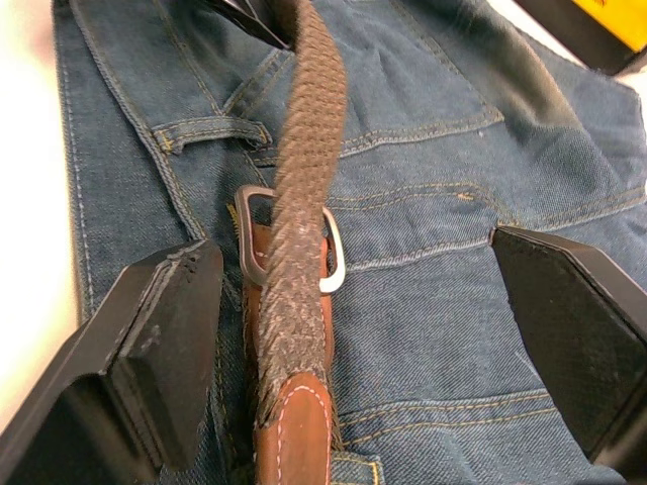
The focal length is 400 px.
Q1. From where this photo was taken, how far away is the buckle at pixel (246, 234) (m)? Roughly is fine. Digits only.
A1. 0.14

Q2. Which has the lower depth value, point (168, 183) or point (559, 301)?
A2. point (559, 301)

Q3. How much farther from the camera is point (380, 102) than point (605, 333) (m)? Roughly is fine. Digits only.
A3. 0.19

